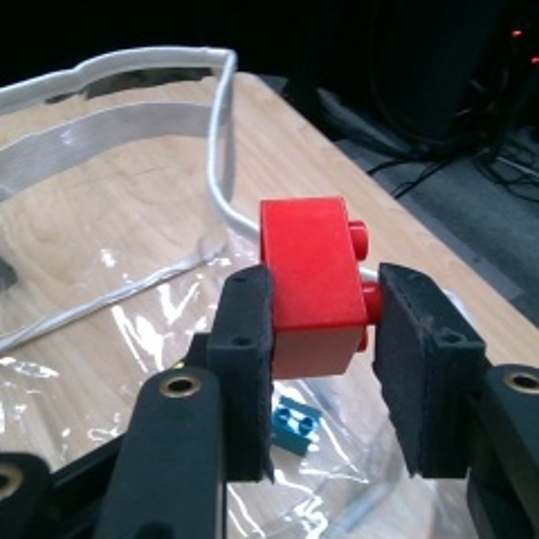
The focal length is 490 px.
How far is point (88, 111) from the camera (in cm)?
26.2
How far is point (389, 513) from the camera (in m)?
0.32
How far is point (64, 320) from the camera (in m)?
0.37
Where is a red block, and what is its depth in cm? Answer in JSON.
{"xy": [326, 306], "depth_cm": 10.1}
